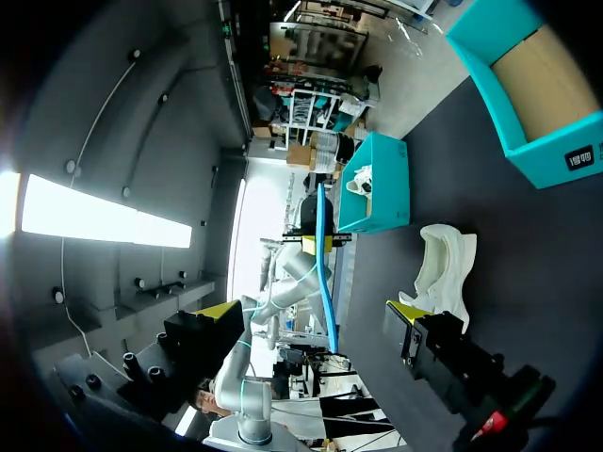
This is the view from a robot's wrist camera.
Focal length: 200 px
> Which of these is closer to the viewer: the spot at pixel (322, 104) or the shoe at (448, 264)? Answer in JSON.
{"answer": "shoe at (448, 264)"}
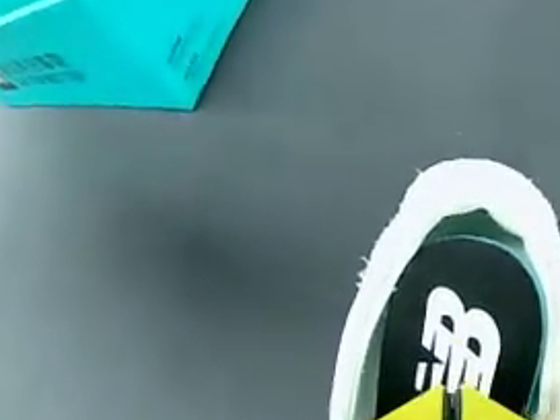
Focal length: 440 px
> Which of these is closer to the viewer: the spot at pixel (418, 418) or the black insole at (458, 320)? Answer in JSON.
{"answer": "spot at pixel (418, 418)"}
